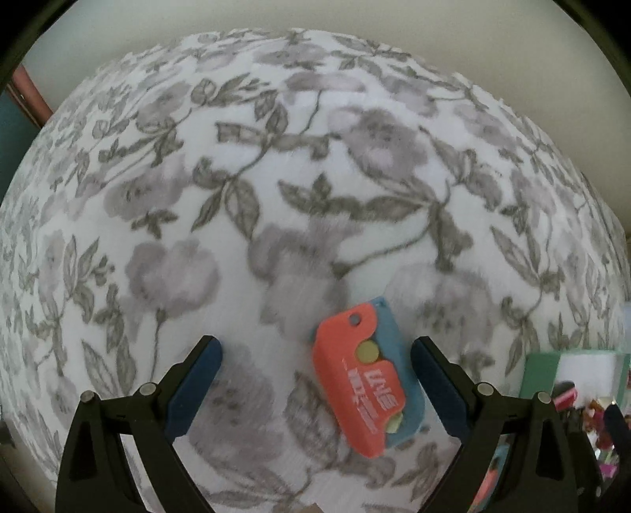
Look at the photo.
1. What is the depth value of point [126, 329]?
0.109 meters
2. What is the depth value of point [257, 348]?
0.110 meters
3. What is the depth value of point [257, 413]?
0.102 meters
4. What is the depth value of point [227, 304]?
0.115 meters
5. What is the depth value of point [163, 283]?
0.116 meters
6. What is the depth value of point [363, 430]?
0.081 meters
